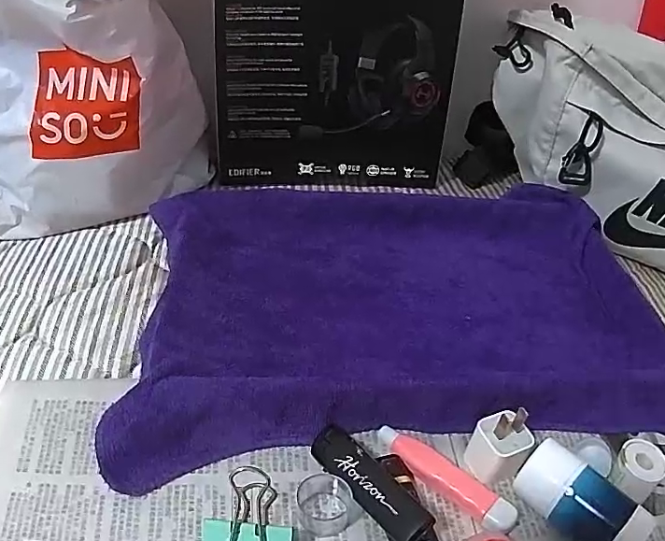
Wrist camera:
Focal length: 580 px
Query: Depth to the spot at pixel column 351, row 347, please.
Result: About 0.360 m.
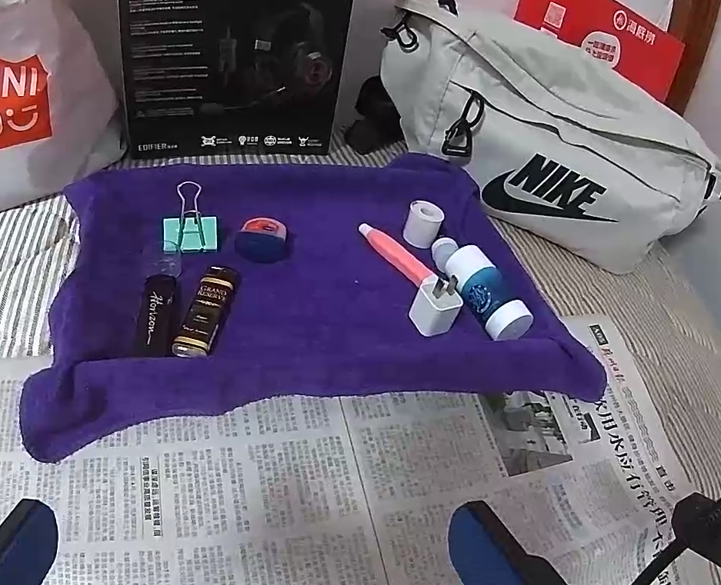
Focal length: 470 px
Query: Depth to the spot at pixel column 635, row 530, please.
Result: About 0.258 m.
